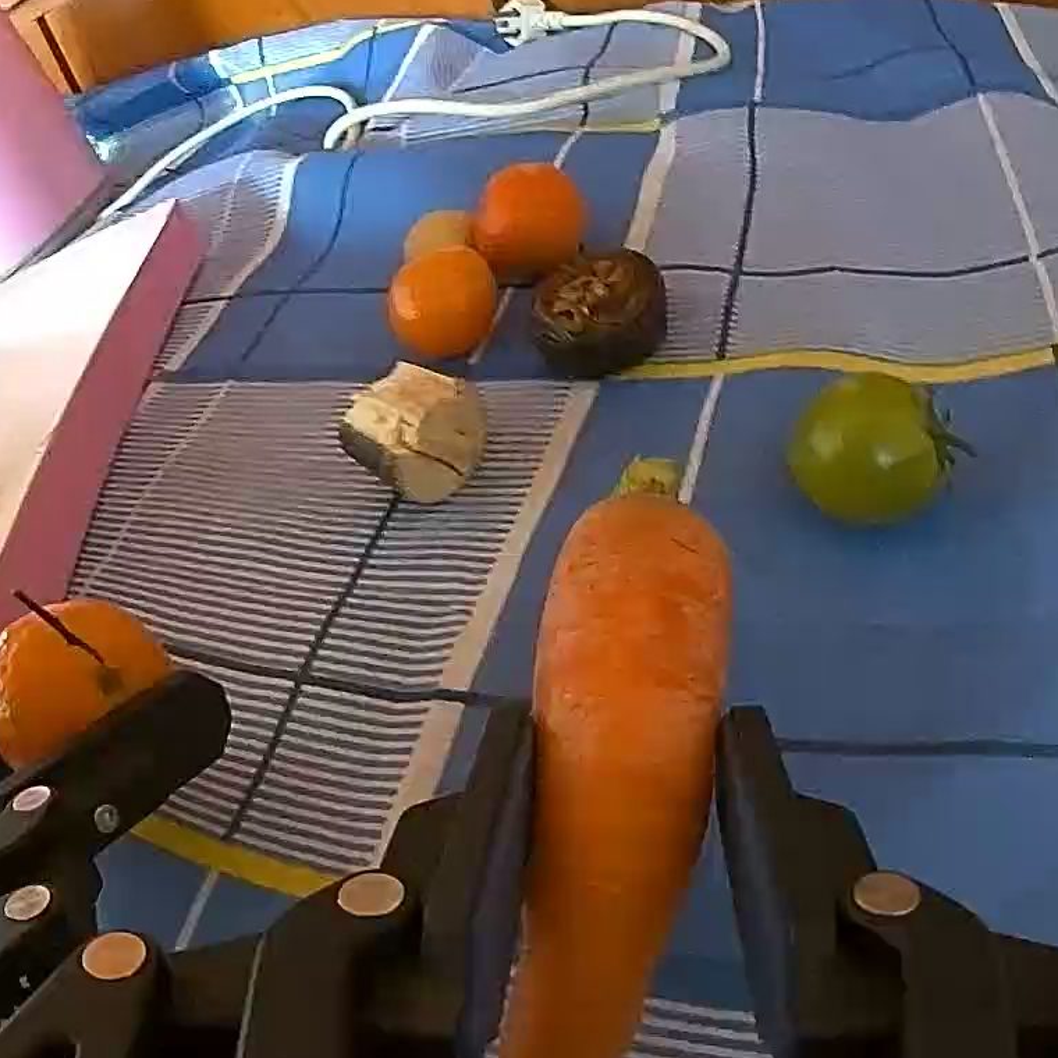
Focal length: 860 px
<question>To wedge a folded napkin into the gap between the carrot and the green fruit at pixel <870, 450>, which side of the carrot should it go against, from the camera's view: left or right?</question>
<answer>right</answer>
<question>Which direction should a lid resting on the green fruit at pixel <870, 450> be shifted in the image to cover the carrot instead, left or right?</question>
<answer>left</answer>
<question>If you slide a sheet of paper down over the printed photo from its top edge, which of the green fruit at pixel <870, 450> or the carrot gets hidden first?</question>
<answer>the green fruit</answer>
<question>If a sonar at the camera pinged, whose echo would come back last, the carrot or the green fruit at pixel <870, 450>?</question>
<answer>the green fruit</answer>
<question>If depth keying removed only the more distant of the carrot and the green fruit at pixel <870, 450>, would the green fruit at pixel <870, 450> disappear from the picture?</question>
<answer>yes</answer>
